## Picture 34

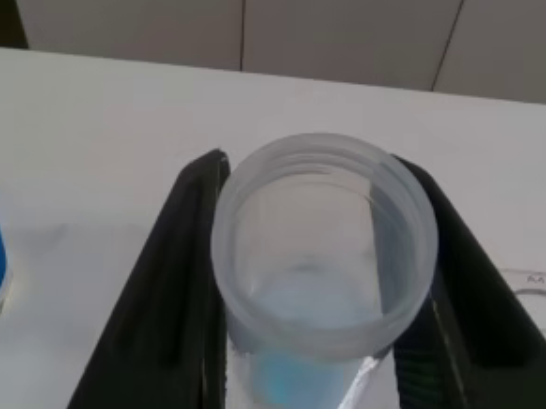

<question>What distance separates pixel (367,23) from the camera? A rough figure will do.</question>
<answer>115 centimeters</answer>
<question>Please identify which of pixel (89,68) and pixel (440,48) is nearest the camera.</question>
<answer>pixel (89,68)</answer>
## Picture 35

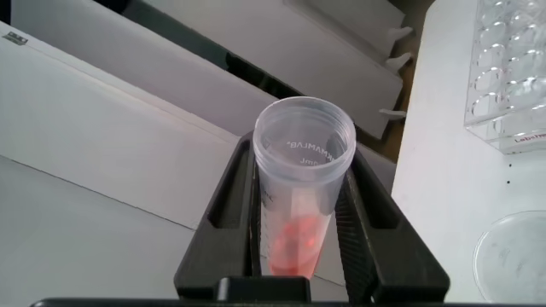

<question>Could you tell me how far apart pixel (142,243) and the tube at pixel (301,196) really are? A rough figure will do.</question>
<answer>109 centimeters</answer>
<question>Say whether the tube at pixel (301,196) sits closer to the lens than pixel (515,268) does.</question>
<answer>yes</answer>
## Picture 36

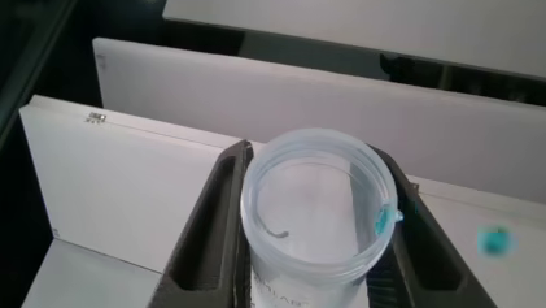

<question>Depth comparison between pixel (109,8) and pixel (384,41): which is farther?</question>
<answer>pixel (109,8)</answer>
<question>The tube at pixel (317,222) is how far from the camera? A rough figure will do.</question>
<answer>10 centimeters</answer>
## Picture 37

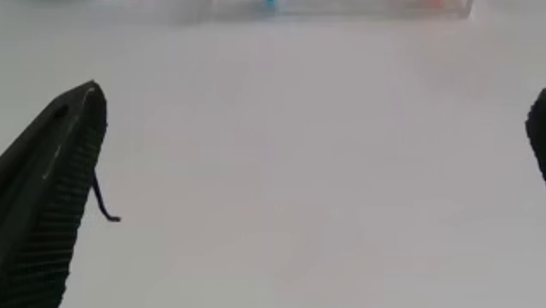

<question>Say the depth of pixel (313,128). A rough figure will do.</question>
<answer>37 centimeters</answer>
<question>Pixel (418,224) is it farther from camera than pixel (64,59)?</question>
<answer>no</answer>
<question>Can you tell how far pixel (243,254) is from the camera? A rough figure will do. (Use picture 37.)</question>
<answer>30 centimeters</answer>
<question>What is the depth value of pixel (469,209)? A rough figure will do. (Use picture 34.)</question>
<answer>30 centimeters</answer>
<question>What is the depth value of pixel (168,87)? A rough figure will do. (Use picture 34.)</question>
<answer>35 centimeters</answer>
